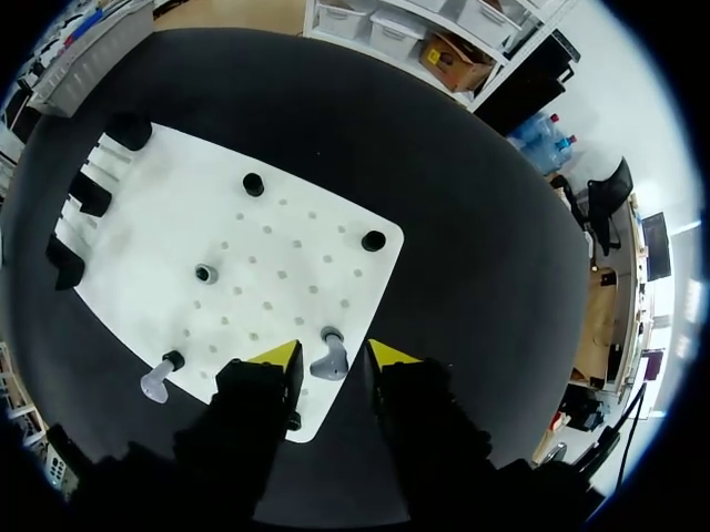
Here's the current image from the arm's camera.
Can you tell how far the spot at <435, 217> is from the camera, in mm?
The depth is 160 millimeters.
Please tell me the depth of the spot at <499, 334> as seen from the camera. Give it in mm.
It's 161 millimeters away.
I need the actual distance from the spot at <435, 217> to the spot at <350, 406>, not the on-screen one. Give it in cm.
Looks like 14.4 centimeters.
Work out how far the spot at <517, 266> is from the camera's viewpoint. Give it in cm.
That's 17.3 centimeters.
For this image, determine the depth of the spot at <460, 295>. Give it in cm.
Maybe 15.6 centimeters.
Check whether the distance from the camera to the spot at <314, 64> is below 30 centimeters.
yes
